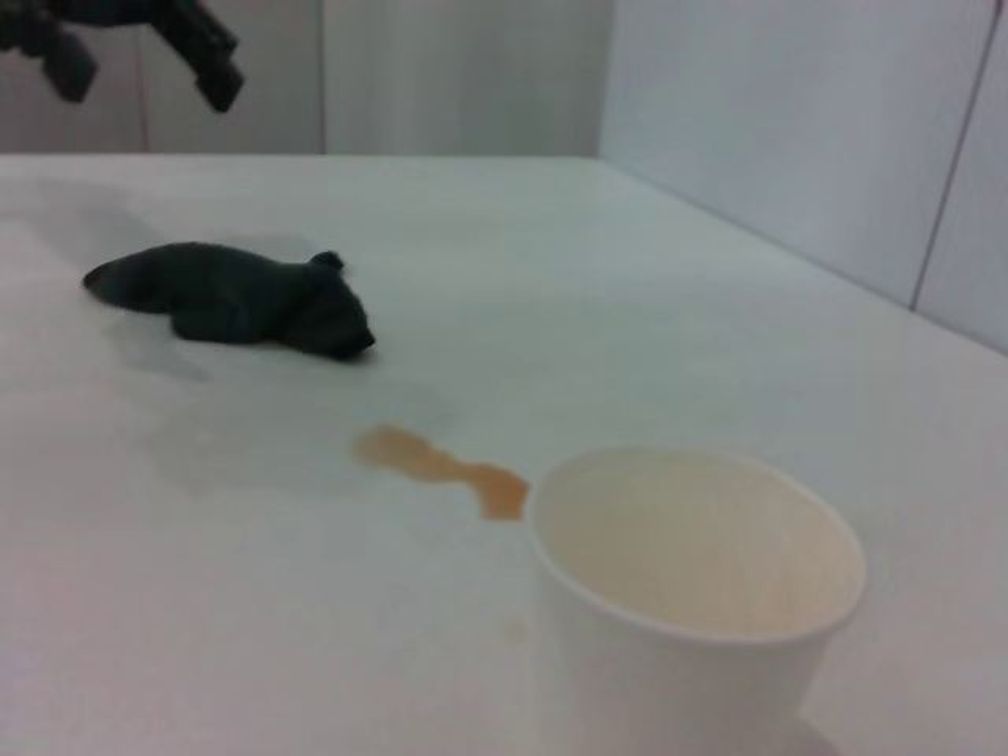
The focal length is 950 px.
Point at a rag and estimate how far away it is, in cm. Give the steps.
Location: (237, 300)
Edges: (224, 343), (236, 248)
Span in pixels = √((236 - 224)² + (343 - 248)²) = 96 px
Real span ≈ 4.6 cm
Depth = focal length × real span / span in pixels = 950 × 4.6 / 96 = 45.5 cm
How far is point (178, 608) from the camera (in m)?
0.28
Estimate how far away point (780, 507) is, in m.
0.23
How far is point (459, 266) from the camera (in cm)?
58.6
